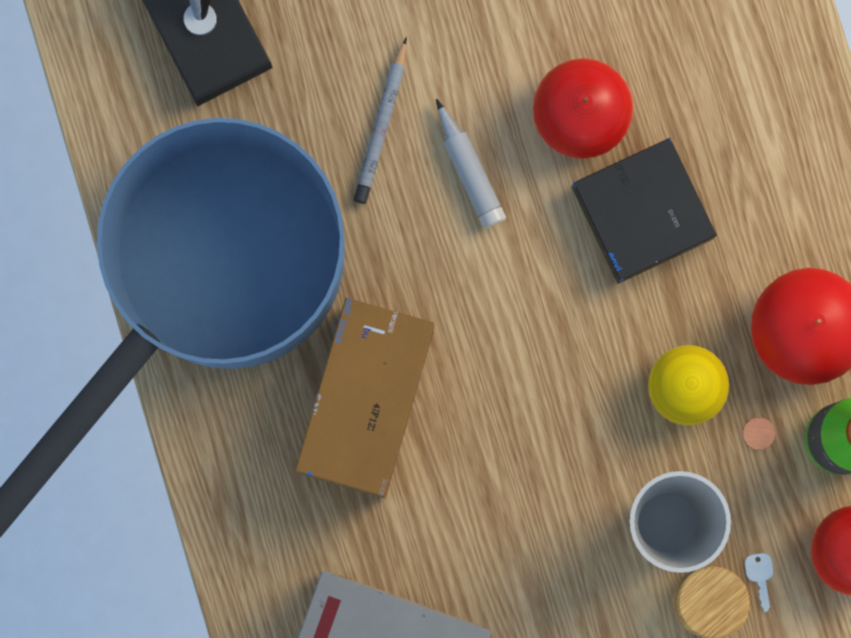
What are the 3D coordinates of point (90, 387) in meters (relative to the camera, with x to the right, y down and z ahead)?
(-0.228, 0.047, 1.895)

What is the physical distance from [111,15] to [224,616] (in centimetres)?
44.2

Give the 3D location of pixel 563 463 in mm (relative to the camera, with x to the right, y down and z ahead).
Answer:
(99, 104, 1992)

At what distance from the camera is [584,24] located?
2.018 meters

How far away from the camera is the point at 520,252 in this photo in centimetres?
200.5

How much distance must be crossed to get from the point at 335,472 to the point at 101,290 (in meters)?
0.997

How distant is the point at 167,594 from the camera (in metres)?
2.843

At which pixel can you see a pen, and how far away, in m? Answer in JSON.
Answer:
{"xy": [380, 127], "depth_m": 2.002}

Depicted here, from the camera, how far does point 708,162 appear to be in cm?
201.0

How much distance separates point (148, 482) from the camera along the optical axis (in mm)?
2852

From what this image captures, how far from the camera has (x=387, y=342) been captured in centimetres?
192.6

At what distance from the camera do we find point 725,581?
6.384 ft

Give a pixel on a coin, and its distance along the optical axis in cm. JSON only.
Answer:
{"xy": [759, 433], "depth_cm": 199.2}

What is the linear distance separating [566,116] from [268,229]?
0.232 meters

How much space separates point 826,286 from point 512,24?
300 millimetres

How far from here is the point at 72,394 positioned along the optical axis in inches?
112.58

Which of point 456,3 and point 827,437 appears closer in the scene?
point 827,437
